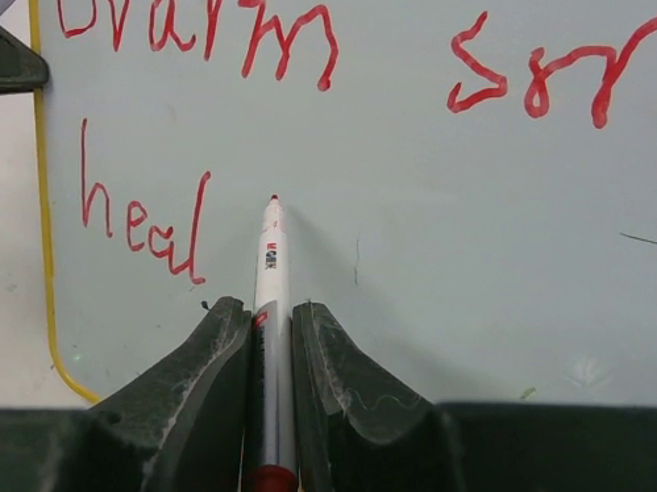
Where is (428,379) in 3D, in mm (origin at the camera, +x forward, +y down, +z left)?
(216, 50, -37)

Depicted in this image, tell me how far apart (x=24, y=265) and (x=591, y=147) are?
1.316 feet

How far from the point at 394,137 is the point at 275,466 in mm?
131

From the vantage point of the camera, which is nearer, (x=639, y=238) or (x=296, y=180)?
(x=639, y=238)

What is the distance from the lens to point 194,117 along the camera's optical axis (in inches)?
9.38

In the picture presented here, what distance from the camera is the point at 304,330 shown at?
0.11 meters

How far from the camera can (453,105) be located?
0.612ft

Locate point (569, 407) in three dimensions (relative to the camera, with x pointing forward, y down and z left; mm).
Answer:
(34, 9, -14)

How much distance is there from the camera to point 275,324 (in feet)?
0.44

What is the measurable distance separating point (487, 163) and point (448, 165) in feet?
0.04

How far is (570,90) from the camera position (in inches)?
6.68

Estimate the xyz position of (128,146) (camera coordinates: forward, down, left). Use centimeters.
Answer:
(26.2, -4.7, 9.4)

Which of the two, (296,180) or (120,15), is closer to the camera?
(296,180)

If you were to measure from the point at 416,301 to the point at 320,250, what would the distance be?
0.04m

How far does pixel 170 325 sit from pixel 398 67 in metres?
0.17

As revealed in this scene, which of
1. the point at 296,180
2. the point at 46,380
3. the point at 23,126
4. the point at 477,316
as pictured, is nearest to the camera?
the point at 477,316

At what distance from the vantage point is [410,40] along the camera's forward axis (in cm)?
18.8

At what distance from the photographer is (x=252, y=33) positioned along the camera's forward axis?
0.705ft

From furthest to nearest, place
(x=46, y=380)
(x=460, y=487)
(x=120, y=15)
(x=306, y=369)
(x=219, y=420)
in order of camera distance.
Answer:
(x=46, y=380), (x=120, y=15), (x=306, y=369), (x=219, y=420), (x=460, y=487)

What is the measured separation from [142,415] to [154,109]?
0.665 feet

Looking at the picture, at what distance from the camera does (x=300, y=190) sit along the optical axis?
22.2cm

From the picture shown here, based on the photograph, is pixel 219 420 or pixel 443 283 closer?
pixel 219 420

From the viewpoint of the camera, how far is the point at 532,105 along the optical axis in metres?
0.17
